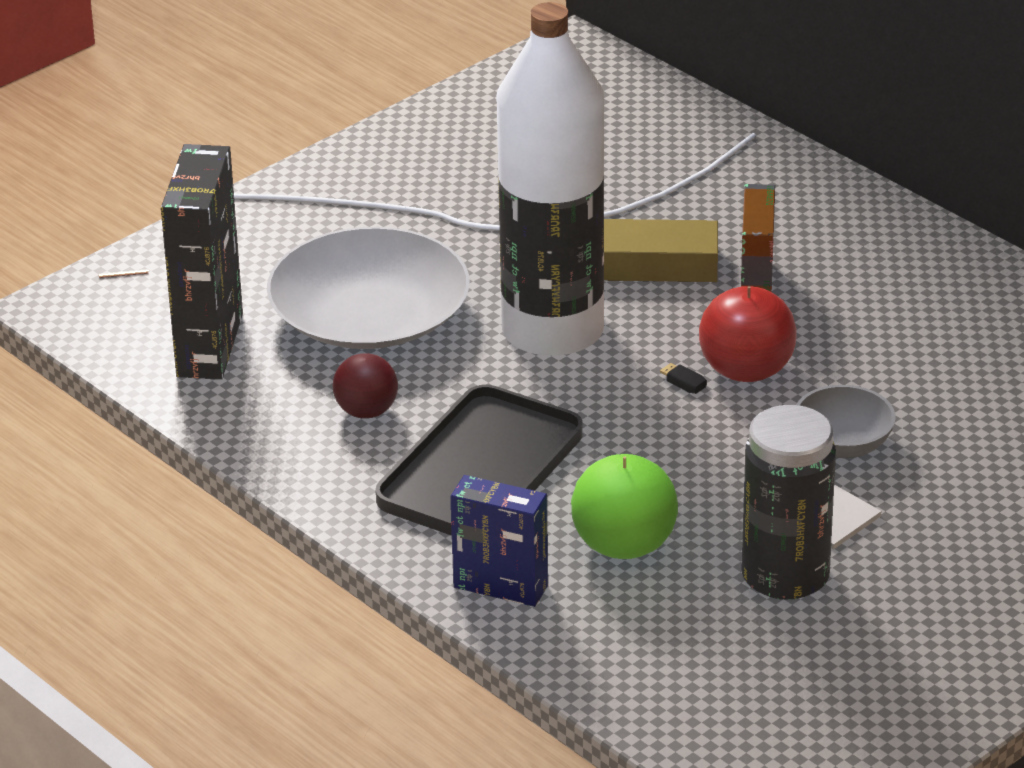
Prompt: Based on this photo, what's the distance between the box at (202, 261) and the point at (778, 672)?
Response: 2.0 ft

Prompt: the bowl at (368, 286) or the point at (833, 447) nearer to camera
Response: the point at (833, 447)

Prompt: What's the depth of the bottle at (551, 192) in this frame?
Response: 9.3 ft

